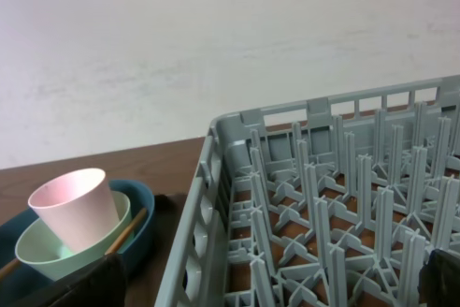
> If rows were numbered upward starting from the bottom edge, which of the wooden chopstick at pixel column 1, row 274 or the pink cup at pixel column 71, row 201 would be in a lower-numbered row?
the wooden chopstick
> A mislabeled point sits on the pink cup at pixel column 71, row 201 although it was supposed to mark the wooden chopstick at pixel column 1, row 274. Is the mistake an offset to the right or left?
right
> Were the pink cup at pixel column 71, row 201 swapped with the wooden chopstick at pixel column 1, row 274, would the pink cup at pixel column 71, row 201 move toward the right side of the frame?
no
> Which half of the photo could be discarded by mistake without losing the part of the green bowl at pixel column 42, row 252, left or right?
right
